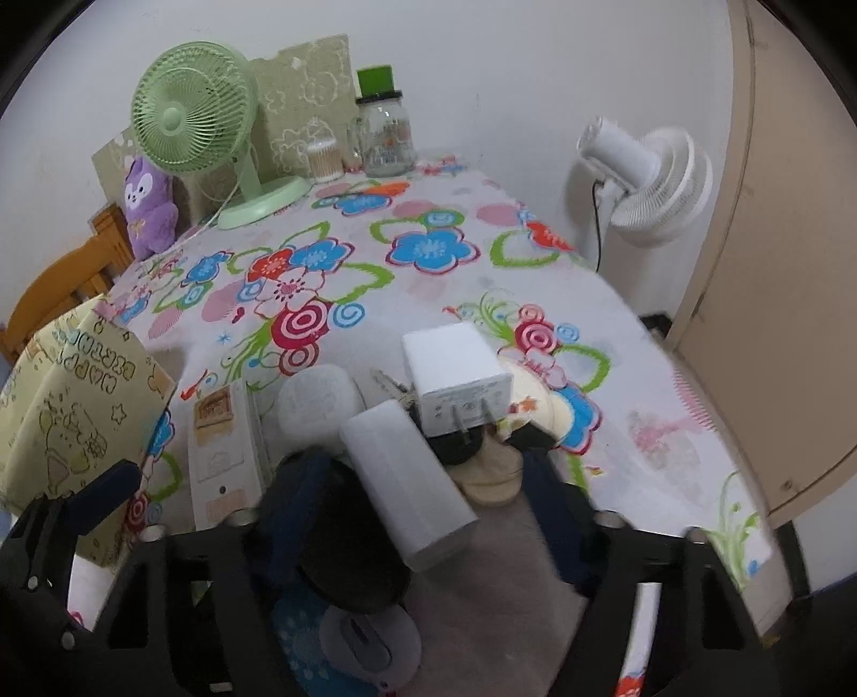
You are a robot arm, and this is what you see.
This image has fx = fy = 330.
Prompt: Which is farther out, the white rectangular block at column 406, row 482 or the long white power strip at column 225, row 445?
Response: The long white power strip

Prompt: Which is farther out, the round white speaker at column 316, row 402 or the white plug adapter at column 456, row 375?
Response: The round white speaker

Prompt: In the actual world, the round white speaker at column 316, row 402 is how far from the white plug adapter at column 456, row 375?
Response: Approximately 7.3cm

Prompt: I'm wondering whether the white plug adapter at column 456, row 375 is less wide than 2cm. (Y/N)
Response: N

